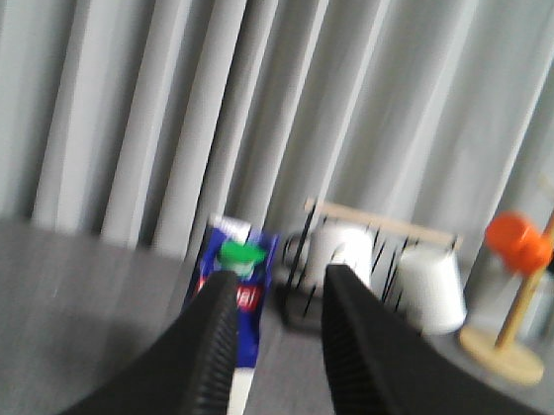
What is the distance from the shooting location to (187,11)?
28.20 inches

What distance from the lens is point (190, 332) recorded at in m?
0.086

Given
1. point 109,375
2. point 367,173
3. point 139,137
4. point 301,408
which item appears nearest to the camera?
point 109,375

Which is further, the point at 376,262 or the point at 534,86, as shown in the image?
the point at 534,86

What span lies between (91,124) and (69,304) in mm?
291

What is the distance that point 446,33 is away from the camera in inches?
29.20

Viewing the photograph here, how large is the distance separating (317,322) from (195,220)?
0.264 meters

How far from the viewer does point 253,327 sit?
385 millimetres

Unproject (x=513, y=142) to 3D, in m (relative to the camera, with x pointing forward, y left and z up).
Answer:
(0.814, -0.402, 0.110)

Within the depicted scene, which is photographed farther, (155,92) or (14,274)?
(155,92)

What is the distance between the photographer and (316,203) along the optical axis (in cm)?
69.9

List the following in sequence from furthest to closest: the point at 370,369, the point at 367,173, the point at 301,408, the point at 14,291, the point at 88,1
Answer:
the point at 367,173 > the point at 88,1 > the point at 14,291 > the point at 301,408 > the point at 370,369

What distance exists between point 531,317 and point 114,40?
2.876 feet

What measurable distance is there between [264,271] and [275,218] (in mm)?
479

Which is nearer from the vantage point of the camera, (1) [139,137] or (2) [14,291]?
(2) [14,291]

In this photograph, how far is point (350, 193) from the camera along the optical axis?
2.788 ft

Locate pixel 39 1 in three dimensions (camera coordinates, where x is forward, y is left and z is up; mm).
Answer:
(701, 344, 298)

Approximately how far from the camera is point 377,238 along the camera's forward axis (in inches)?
28.90

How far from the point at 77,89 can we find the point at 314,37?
1.182 feet

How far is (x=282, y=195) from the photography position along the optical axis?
84.2cm

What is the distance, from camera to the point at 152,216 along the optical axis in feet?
2.745

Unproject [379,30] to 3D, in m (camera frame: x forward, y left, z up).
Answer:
(0.750, -0.161, 0.280)

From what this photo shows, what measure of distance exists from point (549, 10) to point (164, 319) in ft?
2.479
